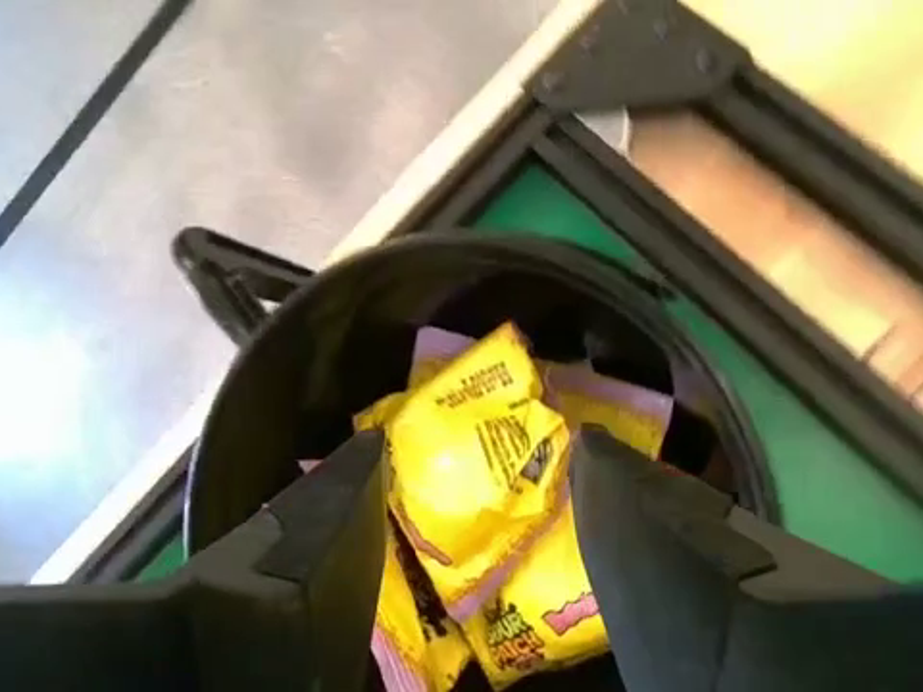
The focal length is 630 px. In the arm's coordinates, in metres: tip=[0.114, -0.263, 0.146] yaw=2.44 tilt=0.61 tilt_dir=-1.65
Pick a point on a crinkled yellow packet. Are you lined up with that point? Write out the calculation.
Crinkled yellow packet: at (477, 435)
Spot straight below the gripper: (555, 443)
Offset right in the picture ~ -0.023 m
Offset up in the picture ~ 0.002 m
Picture right, in the arm's axes = (cos(yaw), sin(yaw)) = (cos(2.44), sin(2.44)) = (-0.764, 0.645)
Picture up, in the arm's axes = (-sin(yaw), cos(yaw)) = (-0.645, -0.764)
Move = offset right * picture right + offset up * picture up = -0.023 * (-0.764, 0.645) + 0.002 * (-0.645, -0.764) = (0.016, -0.016) m
Target = tip + move = (0.114, -0.263) + (0.016, -0.016) = (0.130, -0.279) m
Length of the move = sqrt(0.016**2 + (-0.016)**2) = 0.023 m
Lined up (within 0.02 m)? 0.023 >= 0.02, so no
